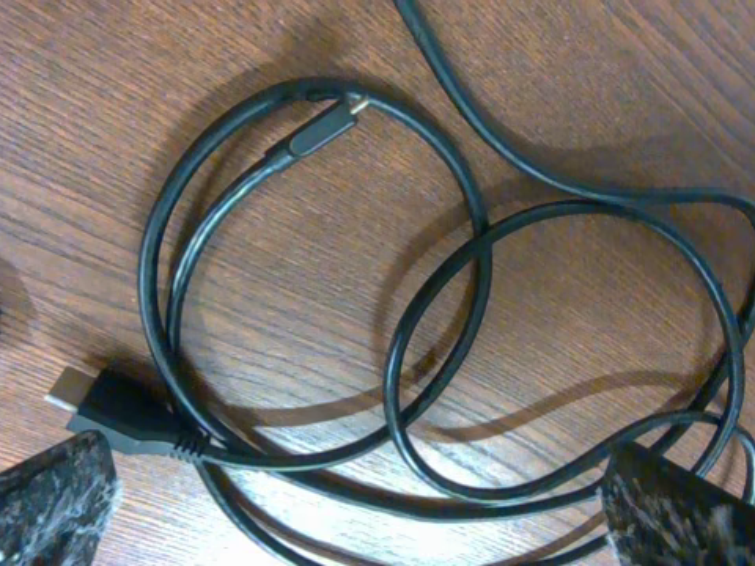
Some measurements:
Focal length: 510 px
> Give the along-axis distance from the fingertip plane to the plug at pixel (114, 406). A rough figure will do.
Still 2 inches.
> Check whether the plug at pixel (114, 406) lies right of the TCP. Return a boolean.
False
